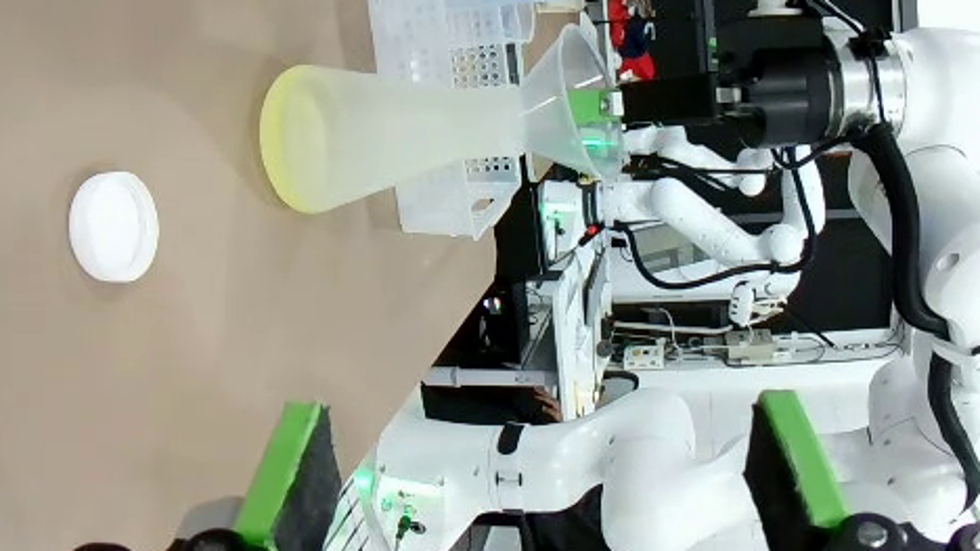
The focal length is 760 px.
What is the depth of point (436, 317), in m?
0.79
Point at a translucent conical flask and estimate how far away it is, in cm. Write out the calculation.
Location: (346, 137)
Endpoints: (260, 143), (601, 100)
Size in the image = sqrt((601 - 260)**2 + (143 - 100)**2) = 344 px
Real size ~ 22.4 cm
Distance from the camera = focal length * real size / size in the image = 760 * 22.4 / 344 = 49.5 cm
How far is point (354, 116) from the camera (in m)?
0.48
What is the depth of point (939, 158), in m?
0.48
